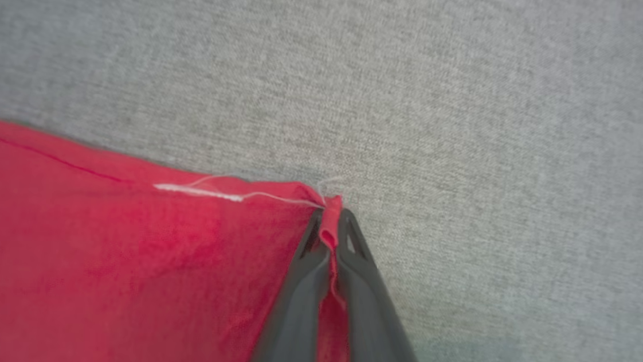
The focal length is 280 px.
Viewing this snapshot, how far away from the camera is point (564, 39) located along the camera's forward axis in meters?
0.12

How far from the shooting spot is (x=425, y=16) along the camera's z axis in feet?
0.35

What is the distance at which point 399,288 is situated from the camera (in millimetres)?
99

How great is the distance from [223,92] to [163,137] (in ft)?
0.08

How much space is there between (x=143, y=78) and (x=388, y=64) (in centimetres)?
8.6

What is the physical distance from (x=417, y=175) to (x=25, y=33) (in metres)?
0.15

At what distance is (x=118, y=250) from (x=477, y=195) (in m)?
0.12

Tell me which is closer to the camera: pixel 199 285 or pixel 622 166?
pixel 199 285

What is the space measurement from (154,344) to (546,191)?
15.2 centimetres

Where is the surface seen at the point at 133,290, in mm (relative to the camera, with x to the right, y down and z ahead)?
(-60, 35, 88)

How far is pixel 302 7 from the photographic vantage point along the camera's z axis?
103 millimetres

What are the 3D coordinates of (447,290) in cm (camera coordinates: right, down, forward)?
(4.6, 4.0, 10.1)

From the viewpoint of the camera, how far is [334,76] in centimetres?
10.2

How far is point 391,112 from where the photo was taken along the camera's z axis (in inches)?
4.05

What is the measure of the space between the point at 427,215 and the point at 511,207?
34 mm

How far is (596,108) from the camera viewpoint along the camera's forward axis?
4.48 inches

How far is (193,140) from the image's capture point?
9.5 centimetres

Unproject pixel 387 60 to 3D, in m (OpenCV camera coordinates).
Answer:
(0.024, -0.044, 0.105)

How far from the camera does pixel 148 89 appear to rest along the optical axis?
9.4 cm

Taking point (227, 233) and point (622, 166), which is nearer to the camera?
point (227, 233)
